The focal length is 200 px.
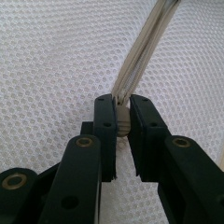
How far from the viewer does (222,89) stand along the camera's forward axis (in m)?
0.153

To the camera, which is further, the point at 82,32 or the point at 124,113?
the point at 82,32

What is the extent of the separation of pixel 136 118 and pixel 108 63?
59mm

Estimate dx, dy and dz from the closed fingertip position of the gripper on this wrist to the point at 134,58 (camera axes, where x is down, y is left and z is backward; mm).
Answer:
(-38, -8, -26)

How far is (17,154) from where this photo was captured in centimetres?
11.1

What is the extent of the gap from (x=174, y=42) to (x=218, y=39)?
37 mm

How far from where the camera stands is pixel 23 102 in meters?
0.117

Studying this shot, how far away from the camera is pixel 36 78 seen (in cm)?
12.1

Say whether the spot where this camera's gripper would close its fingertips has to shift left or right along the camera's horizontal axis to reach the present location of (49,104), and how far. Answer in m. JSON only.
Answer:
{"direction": "left", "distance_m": 0.045}

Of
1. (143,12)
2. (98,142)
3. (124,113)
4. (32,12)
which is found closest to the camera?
(98,142)

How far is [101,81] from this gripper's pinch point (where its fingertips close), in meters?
0.028

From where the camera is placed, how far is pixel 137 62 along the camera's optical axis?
0.453ft

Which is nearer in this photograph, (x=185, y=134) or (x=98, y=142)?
(x=98, y=142)

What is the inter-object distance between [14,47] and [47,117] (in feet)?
0.157

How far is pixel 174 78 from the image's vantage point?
143mm

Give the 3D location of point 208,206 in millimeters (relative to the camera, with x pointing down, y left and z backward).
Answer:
(21, -21, -45)

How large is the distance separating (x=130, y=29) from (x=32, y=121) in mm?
92

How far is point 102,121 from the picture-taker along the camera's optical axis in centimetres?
7.7

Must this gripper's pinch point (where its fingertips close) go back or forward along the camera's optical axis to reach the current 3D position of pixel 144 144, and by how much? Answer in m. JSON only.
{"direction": "back", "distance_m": 0.036}

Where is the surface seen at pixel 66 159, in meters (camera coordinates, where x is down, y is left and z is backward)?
(0.014, 0.014, -0.061)

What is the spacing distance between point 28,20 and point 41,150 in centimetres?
8.3

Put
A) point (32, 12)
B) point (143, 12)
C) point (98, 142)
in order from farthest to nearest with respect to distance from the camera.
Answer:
point (143, 12)
point (32, 12)
point (98, 142)

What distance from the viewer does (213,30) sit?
0.159 metres

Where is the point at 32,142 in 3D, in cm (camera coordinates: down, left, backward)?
(1.7, 4.5, -11.3)

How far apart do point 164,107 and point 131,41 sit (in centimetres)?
5.2

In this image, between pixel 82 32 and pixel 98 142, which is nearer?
pixel 98 142

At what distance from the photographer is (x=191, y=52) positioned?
0.496ft
